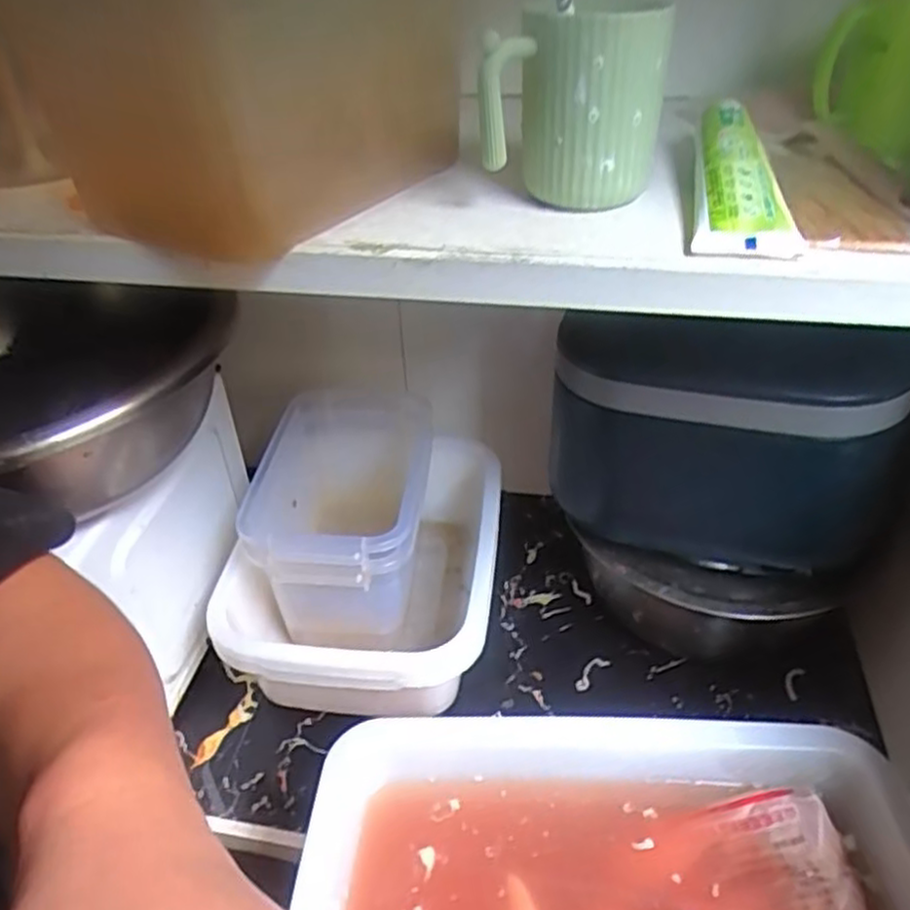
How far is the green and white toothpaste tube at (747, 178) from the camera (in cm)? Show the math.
Endpoints: (733, 99), (733, 256)
True span ≈ 8.4 cm
Span in pixels = 256 - 99 = 157 px
Focal length ≈ 730 px
Depth = focal length · true span / span in pixels = 730 · 8.4 / 157 = 39.1 cm
